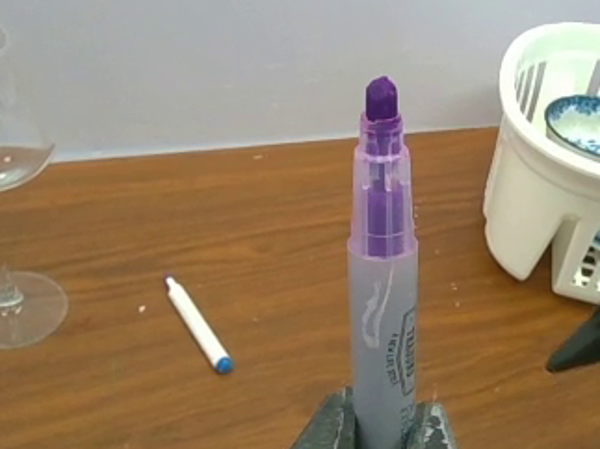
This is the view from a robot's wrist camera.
<question>I need to know which of point (461, 149) and point (108, 423) is farther from the camera.</question>
<answer>point (461, 149)</answer>
<question>What distance is point (286, 49) from the camera at? (Unit: inches)</question>
<answer>29.5</answer>
<question>Please report the distance between the lens and point (266, 75). (Unit: inches)</question>
<answer>29.8</answer>
<question>From where this photo was taken, how far away is point (238, 433)? (Unit: inches)</question>
<answer>20.1</answer>
